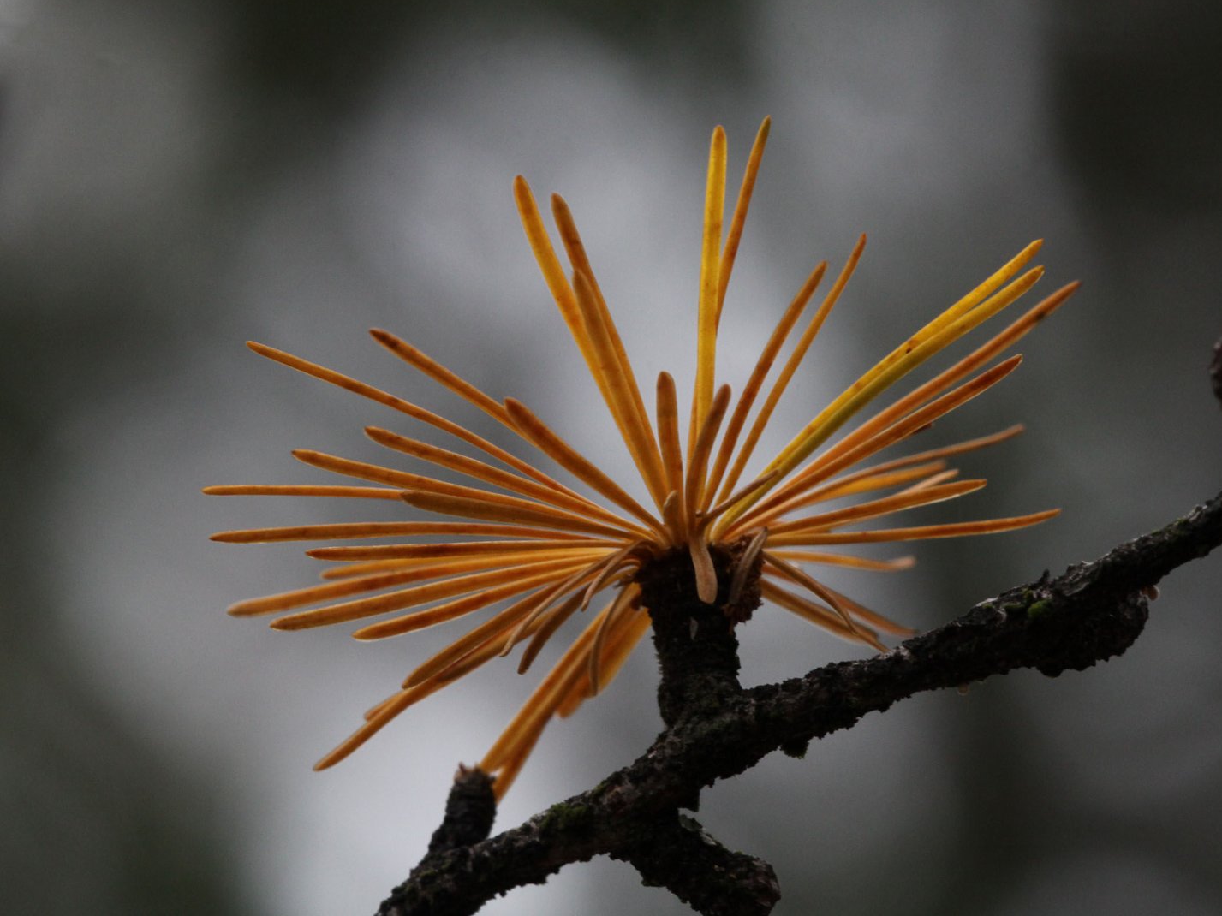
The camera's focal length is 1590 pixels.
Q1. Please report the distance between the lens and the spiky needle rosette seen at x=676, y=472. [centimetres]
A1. ~8.2 cm

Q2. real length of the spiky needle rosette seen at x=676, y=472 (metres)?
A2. ~0.048 m

